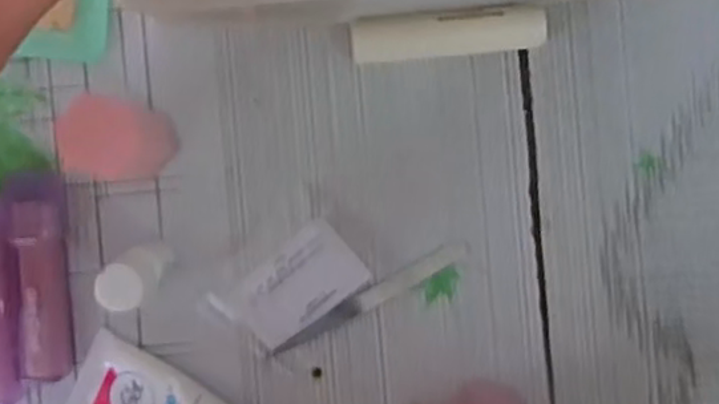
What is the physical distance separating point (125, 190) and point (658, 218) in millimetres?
228

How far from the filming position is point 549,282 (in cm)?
38.4

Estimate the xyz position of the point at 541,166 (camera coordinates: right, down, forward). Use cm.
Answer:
(7.7, -1.5, 38.2)

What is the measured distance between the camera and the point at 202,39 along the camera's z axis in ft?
1.234

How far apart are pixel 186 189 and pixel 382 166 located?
0.084 m

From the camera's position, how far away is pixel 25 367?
1.187 ft

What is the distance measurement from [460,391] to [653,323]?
0.086 metres

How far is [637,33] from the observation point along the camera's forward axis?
0.378m

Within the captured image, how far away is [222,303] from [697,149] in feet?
0.693

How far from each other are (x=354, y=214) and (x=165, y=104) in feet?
0.308

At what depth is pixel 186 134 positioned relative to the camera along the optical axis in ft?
1.241

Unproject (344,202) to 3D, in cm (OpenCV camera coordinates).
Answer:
(-0.6, 0.0, 38.1)

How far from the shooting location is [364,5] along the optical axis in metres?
0.369

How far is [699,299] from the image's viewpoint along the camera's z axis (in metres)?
0.386

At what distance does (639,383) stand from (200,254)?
0.641 feet

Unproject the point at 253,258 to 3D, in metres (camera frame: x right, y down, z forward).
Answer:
(-0.046, 0.024, 0.380)

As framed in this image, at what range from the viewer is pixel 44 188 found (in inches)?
14.46

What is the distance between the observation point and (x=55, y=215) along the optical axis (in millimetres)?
370
